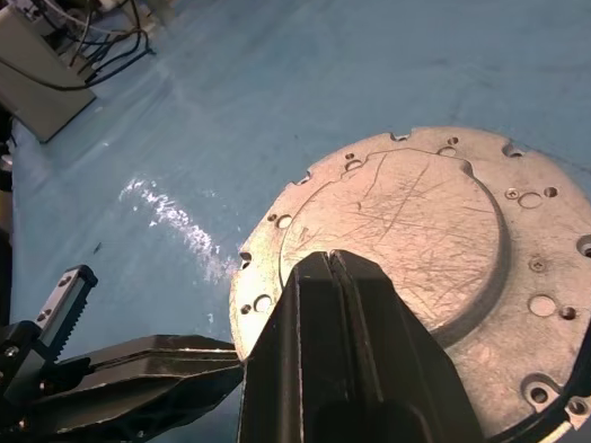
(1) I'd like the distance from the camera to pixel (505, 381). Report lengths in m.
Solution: about 0.086 metres
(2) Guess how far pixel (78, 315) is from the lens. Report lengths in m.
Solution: about 0.170 metres
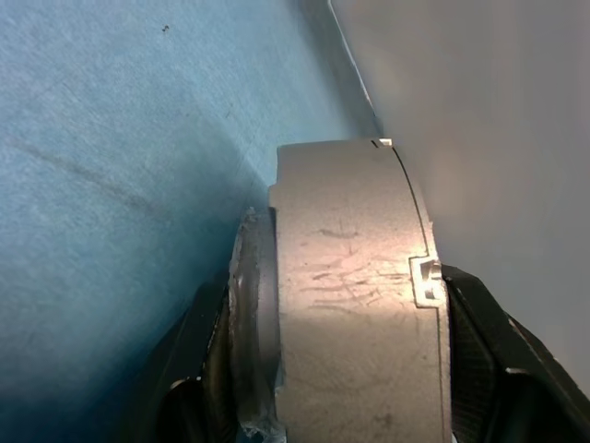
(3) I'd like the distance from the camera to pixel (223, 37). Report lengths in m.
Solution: about 0.144 metres
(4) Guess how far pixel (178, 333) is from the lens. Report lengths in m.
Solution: about 0.072 metres
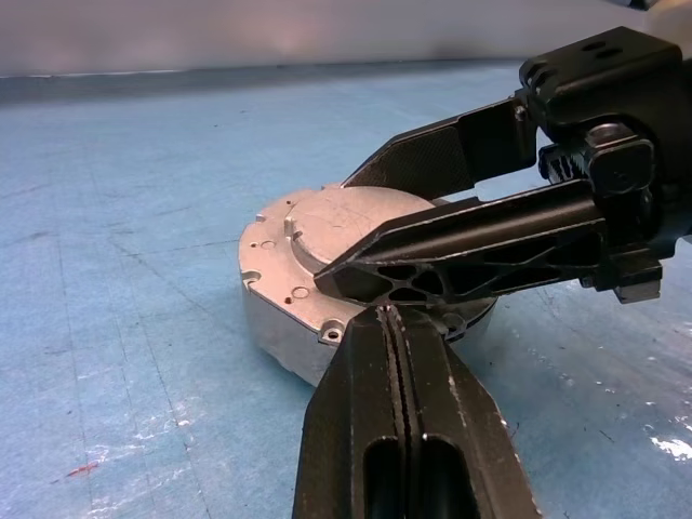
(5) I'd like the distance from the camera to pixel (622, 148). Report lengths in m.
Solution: about 0.091 metres
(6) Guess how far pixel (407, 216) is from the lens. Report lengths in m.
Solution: about 0.111 metres
